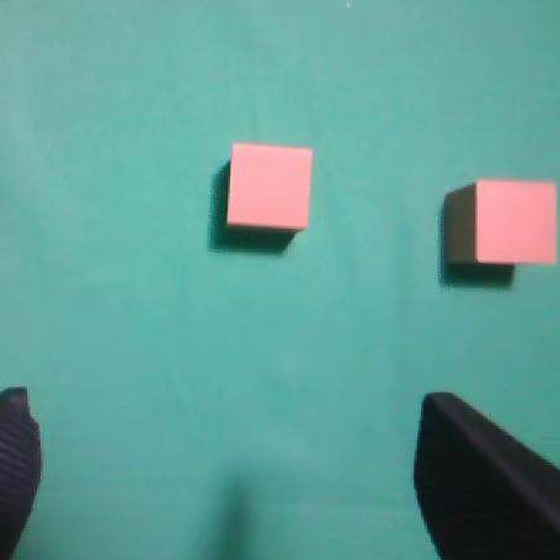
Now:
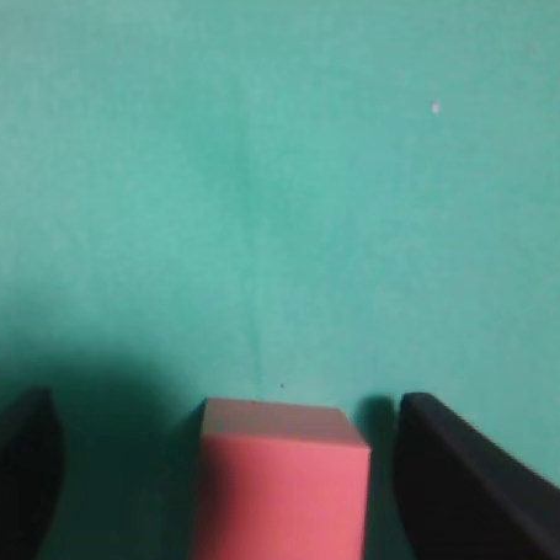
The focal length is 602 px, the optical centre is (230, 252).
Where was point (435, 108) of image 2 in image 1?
[350, 0]
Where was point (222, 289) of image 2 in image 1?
[237, 96]
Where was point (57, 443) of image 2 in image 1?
on the gripper
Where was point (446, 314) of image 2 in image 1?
[355, 107]
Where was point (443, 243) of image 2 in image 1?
[354, 71]
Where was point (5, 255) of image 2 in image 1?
[120, 77]
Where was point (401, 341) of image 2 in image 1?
[332, 121]
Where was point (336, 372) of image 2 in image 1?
[298, 138]
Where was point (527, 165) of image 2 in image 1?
[398, 30]
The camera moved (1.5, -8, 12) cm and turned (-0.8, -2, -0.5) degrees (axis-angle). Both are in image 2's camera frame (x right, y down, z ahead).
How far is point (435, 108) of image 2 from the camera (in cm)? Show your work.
Match in image 1: (350, 0)
Lens distortion: small
With the camera's turn undone = (350, 0) rotated by (0.8, 2, 0.5) degrees = (375, -11)
Parallax in y = -11 − 108 = -119 px
Pixels from centre = -11 − 252 = -263 px
Depth = (focal length × move down − pixels from centre × move ahead) / parallax = (602 × (-8) − (-263) × 12) / (-119) = (-4816 − (-3156)) / (-119) = -1660 / (-119) = 13.9 cm
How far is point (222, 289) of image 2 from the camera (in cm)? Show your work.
Match in image 1: (237, 96)
Lens distortion: small
With the camera's turn undone = (237, 96) rotated by (0.8, 2, 0.5) degrees = (260, 87)
Parallax in y = 87 − 289 = -202 px
Pixels from centre = 87 − 252 = -165 px
Depth = (focal length × move down − pixels from centre × move ahead) / parallax = (602 × (-8) − (-165) × 12) / (-202) = (-4816 − (-1980)) / (-202) = -2836 / (-202) = 14.0 cm
